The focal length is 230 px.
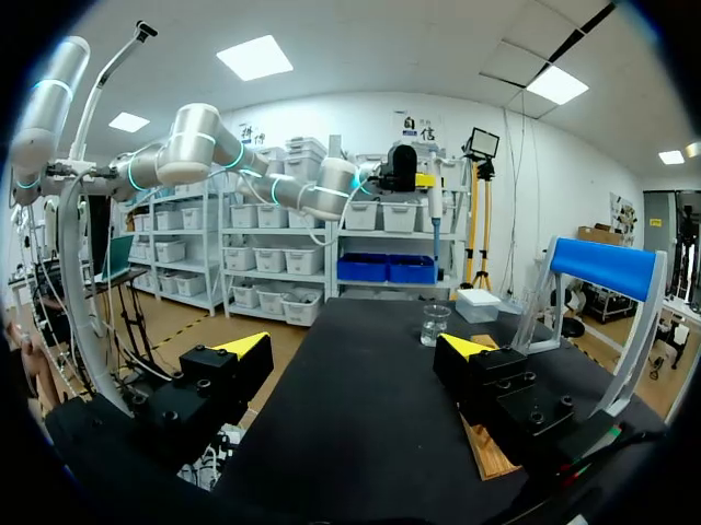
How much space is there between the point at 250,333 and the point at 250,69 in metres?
2.629

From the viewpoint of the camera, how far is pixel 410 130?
7.390 ft

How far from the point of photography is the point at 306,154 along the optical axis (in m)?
1.879

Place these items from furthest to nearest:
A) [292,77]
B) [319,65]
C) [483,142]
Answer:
1. [292,77]
2. [319,65]
3. [483,142]

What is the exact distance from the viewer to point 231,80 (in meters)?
1.747

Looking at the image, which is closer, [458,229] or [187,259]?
[458,229]

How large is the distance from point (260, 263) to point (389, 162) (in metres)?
1.871

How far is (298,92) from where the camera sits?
2249 millimetres

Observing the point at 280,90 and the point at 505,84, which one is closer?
the point at 505,84

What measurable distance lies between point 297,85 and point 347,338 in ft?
9.052

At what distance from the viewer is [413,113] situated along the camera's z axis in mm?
2218

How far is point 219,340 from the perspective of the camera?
1.701 m

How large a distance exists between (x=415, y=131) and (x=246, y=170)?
7.118 feet

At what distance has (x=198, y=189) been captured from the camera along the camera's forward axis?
206.8 cm

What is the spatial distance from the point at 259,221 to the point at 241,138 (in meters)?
1.360

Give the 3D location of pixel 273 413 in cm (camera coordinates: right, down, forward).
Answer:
(-12.0, 23.2, 26.4)

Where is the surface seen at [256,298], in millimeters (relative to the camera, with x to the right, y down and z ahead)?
(-1025, 447, 2232)

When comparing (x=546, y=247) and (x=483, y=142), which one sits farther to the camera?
(x=546, y=247)

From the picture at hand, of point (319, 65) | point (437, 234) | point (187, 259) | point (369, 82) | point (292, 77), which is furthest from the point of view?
point (187, 259)

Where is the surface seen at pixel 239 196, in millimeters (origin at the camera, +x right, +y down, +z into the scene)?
(-1375, -700, 2441)

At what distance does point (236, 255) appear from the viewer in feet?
6.720

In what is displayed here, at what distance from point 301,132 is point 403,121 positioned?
3.854 feet

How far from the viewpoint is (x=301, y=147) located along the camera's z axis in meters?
1.879
